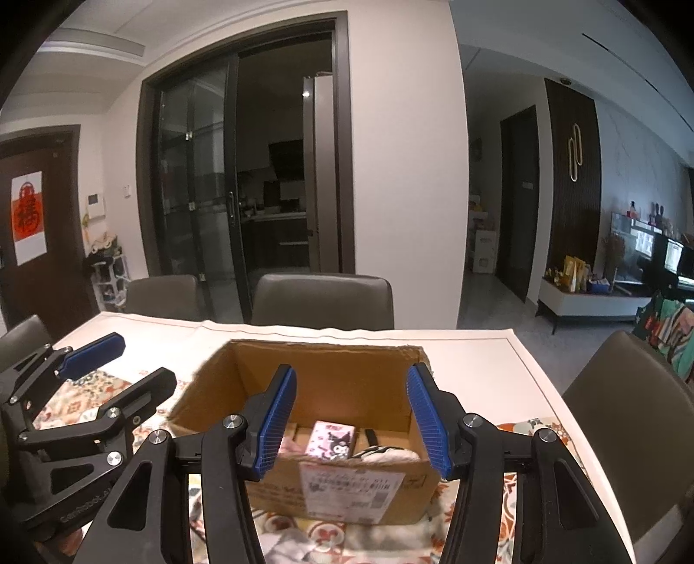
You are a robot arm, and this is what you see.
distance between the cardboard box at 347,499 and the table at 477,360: 39.8 cm
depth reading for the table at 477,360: 47.9 cm
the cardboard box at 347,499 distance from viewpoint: 17.6 cm
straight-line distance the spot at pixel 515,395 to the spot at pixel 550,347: 179.0 cm
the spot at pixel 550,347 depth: 162.9 cm
